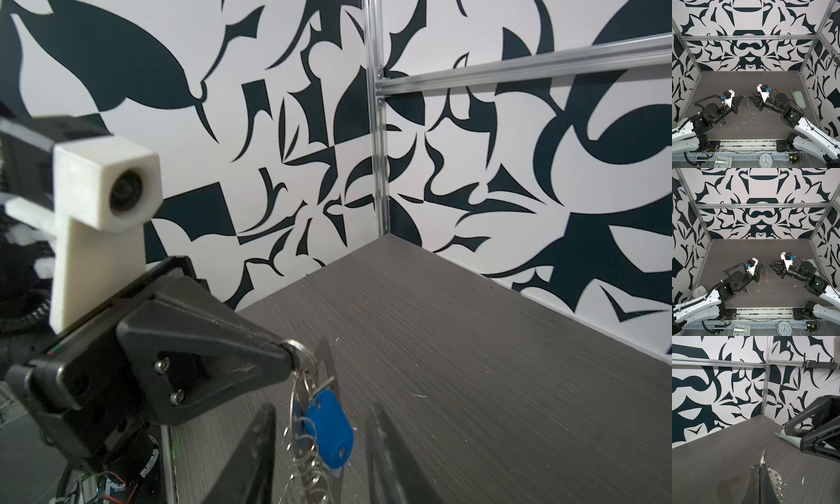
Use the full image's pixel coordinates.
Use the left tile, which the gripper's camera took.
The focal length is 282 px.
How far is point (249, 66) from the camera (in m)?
0.616
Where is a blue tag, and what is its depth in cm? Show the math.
Position in the image: (330, 430)
Endpoints: (315, 437), (347, 419)
Span in the image = √((347 - 315)² + (437 - 419)²) = 37 px
True span ≈ 1.8 cm
Distance = focal length × true span / span in the image = 282 × 1.8 / 37 = 13.7 cm
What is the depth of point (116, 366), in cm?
13.2
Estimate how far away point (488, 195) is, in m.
0.632
